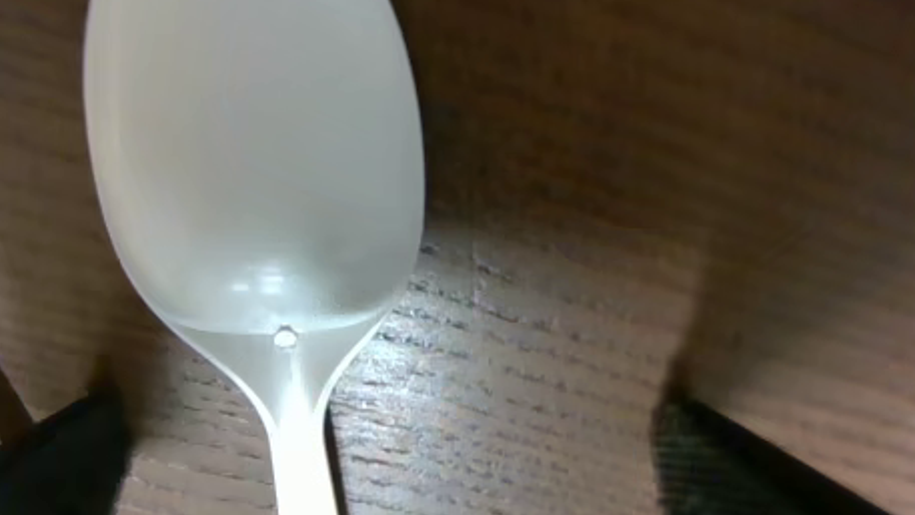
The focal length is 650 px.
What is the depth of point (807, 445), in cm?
9.7
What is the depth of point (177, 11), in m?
0.069
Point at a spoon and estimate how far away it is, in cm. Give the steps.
Pixel: (249, 93)
Edge pixels: (106, 218), (422, 181)
Span in the image = √((422 − 106)² + (218 − 181)²) = 318 px
Real span ≈ 3.8 cm
Depth = focal length × real span ÷ span in the image = 650 × 3.8 ÷ 318 = 7.8 cm
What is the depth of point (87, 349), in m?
0.090
